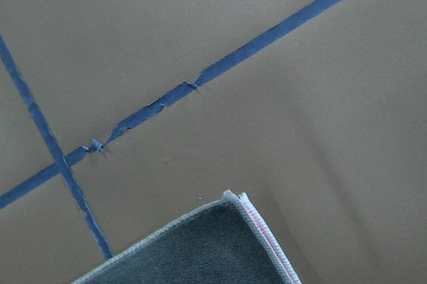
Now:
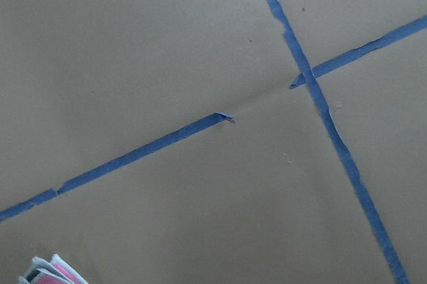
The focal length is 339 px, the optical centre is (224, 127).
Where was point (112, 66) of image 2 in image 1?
out of view
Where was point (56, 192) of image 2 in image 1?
[193, 84]
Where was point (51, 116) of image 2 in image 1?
out of view
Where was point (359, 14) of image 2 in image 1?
out of view
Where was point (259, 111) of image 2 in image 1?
out of view
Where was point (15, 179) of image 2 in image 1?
[135, 78]
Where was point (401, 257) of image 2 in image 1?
out of view
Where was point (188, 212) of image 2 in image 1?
[378, 82]
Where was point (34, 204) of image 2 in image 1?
[165, 105]
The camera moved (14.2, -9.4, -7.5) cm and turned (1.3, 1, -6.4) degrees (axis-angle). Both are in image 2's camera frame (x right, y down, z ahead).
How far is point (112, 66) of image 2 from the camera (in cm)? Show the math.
Same point in image 1: out of view, so can't triangulate
Depth ≈ 33.7 cm
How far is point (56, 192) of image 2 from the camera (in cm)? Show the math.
Same point in image 1: (193, 84)
Lens distortion: small
Corrected for the turn = (193, 84) rotated by (-1.3, -1, 6.4) degrees = (192, 88)
Parallax in x = 192 − 56 = 136 px
Pixels from centre = 192 − 224 = -32 px
Depth = (focal length × move right − pixels from centre × move ahead) ÷ parallax = (339 × 14.2 − (-32) × (-7.5)) ÷ 136 = (4813.8 − 240) ÷ 136 = 4573.8 ÷ 136 = 33.6 cm
